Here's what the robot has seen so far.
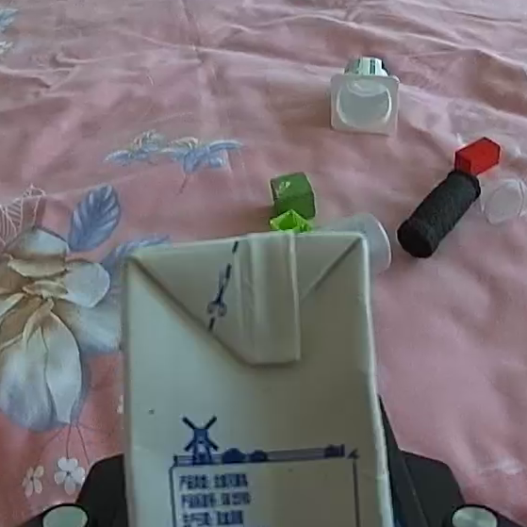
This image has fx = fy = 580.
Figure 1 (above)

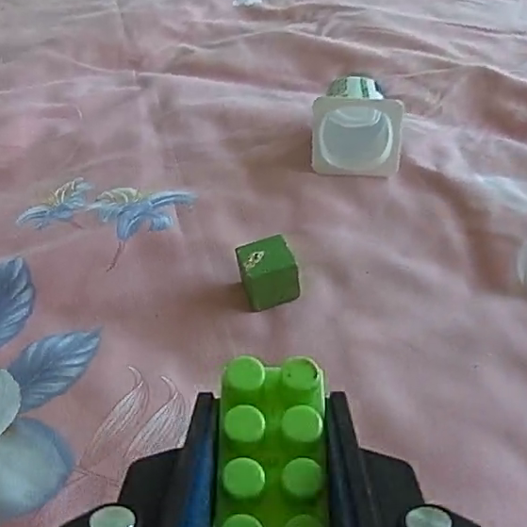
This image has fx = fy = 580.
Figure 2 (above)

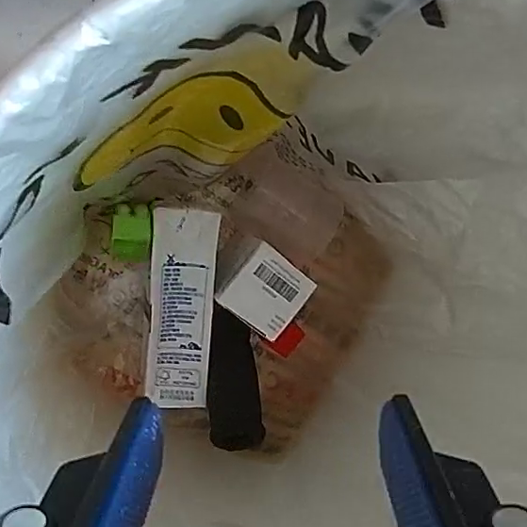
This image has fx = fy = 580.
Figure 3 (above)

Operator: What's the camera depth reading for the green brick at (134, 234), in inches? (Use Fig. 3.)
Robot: 12.3
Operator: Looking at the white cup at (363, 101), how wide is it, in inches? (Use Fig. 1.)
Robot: 2.5
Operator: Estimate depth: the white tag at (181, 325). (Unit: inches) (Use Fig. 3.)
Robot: 12.8
